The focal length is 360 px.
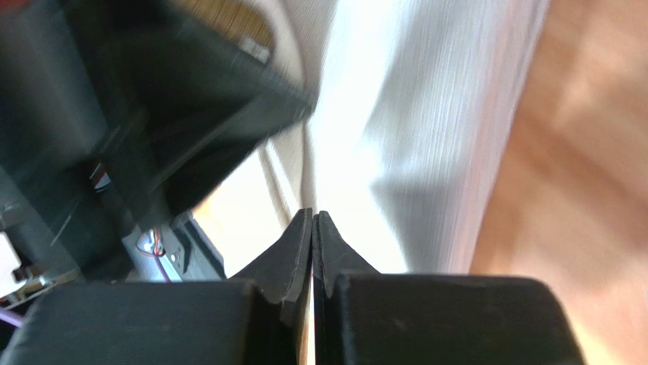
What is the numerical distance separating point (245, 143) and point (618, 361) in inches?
5.62

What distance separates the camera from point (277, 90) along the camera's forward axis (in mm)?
132

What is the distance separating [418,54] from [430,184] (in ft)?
0.155

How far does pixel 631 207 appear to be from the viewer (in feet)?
0.311

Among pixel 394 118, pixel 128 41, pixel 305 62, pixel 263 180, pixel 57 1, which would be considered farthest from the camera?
pixel 263 180

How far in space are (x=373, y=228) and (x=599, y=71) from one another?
10.3 centimetres

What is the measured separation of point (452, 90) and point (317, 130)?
2.70 inches

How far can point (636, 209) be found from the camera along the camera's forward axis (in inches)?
3.71

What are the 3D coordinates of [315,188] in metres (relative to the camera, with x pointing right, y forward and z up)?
(-0.005, 0.185, -0.003)

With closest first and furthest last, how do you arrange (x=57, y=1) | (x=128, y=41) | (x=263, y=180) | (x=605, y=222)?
(x=57, y=1) → (x=128, y=41) → (x=605, y=222) → (x=263, y=180)

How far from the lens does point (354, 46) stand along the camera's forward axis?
0.438 feet

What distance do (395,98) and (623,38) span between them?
2.53 inches

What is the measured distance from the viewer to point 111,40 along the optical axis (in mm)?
77

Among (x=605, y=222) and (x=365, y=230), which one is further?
(x=365, y=230)

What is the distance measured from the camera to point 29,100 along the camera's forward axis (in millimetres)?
58

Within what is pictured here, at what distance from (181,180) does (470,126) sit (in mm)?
97

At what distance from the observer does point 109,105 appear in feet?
0.237

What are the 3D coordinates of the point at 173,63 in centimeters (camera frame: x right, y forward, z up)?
(-4.0, 9.2, 3.2)

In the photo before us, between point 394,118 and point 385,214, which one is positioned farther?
point 385,214

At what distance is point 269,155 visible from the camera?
0.665ft

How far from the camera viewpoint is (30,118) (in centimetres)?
6.0

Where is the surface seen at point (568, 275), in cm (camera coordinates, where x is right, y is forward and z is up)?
(7.6, 11.4, -2.9)

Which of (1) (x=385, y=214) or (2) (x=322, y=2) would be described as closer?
(2) (x=322, y=2)
